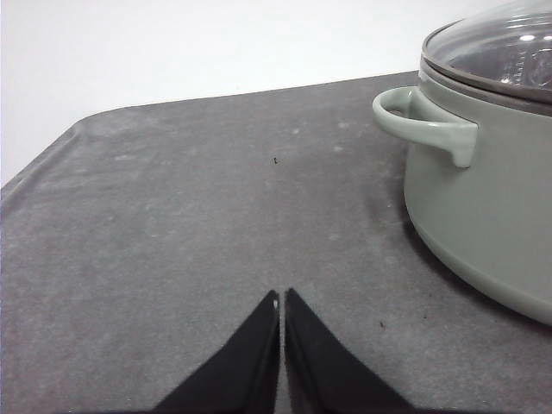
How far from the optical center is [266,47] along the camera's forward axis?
0.679 meters

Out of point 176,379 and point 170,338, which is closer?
point 176,379

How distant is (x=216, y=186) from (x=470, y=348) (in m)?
0.297

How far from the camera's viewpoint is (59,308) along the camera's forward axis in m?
0.302

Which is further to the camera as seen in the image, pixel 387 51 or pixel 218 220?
pixel 387 51

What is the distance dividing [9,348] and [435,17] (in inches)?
28.61

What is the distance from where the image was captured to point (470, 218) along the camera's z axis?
224 millimetres

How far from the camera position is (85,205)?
43.3 cm

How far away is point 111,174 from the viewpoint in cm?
49.2

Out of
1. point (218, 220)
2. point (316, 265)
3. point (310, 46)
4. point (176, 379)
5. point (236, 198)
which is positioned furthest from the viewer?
point (310, 46)

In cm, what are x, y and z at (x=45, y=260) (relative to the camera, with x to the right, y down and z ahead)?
(-21.8, 4.9, 35.5)

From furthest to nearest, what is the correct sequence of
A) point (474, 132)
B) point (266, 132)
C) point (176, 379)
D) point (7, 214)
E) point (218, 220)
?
point (266, 132) → point (7, 214) → point (218, 220) → point (176, 379) → point (474, 132)

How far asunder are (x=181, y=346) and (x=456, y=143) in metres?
0.209

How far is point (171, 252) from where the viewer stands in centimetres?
34.6

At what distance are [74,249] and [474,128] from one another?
0.344 m

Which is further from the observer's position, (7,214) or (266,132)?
(266,132)

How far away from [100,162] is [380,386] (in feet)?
1.755

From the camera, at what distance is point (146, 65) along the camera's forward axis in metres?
0.684

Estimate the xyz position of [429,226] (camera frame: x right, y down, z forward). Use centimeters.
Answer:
(9.5, 1.3, 26.2)

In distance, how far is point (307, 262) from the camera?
313mm

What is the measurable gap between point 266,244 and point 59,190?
11.45 inches

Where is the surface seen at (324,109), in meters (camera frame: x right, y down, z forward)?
(0.058, -0.149, 0.607)

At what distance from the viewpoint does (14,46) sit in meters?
0.658
